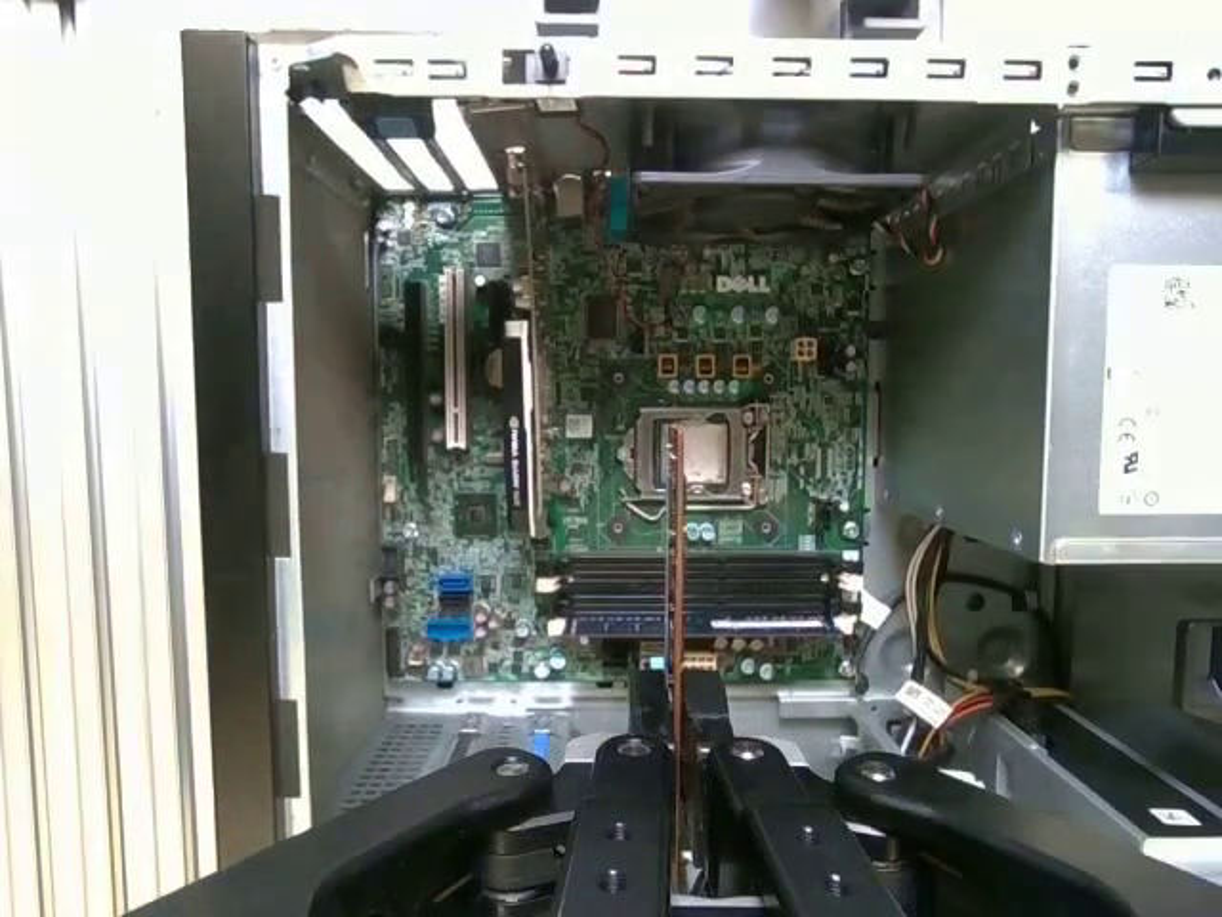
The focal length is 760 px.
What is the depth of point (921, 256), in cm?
32.2
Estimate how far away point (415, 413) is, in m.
0.37
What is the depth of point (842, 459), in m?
0.38
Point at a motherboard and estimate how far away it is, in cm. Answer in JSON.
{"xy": [545, 348], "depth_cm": 32.6}
